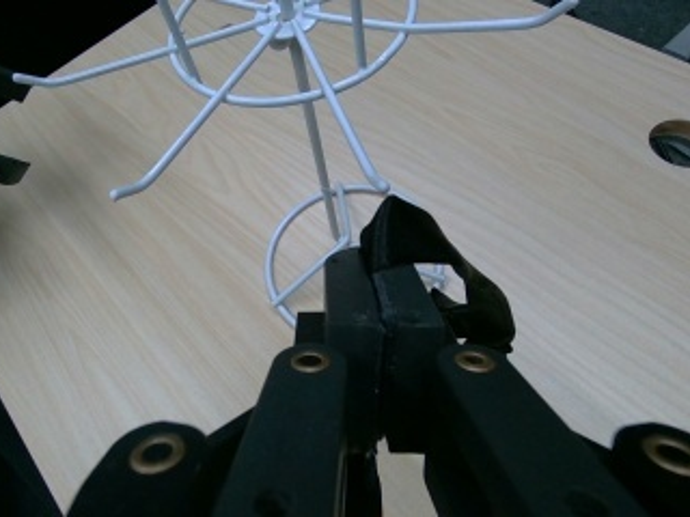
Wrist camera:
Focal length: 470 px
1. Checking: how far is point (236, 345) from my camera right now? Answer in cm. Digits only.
33.9
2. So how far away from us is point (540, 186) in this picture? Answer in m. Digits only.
0.374
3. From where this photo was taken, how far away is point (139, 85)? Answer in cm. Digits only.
48.7
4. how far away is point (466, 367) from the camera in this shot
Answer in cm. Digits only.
7.2
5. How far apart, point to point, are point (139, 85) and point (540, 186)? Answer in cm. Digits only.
40.9
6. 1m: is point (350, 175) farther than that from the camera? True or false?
False.
